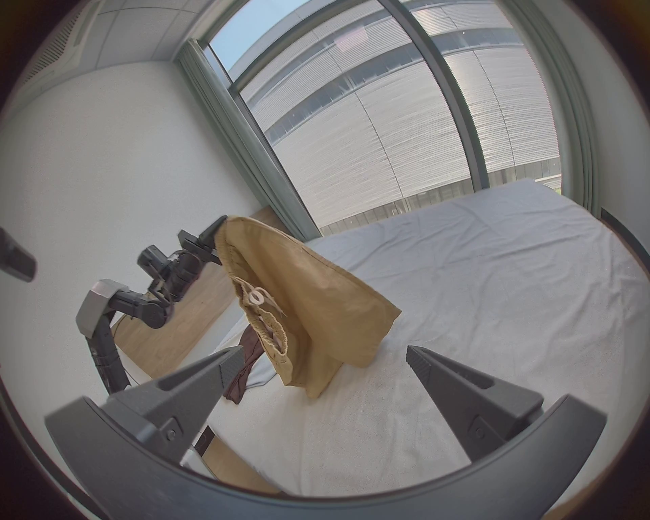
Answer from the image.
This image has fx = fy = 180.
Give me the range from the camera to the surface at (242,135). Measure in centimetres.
About 116.5 cm
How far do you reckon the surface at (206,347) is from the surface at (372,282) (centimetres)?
About 97.8 cm
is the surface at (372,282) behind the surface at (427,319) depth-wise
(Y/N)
Y
